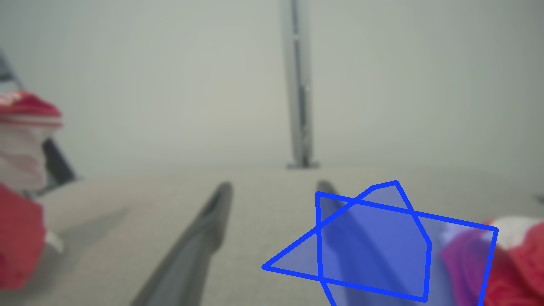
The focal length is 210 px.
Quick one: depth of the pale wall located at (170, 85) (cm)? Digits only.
67.8
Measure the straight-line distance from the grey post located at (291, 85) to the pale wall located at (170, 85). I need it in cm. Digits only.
39.4
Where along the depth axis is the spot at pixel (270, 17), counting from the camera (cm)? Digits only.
55.1
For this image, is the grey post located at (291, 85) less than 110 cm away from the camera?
Yes.
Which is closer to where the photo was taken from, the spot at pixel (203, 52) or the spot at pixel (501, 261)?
spot at pixel (501, 261)
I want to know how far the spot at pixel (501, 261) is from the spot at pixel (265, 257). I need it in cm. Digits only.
23.2
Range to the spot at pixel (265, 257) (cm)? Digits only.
25.1
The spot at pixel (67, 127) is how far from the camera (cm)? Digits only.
79.4
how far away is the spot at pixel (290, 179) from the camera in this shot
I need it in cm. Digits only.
41.9
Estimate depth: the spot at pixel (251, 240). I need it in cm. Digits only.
27.6
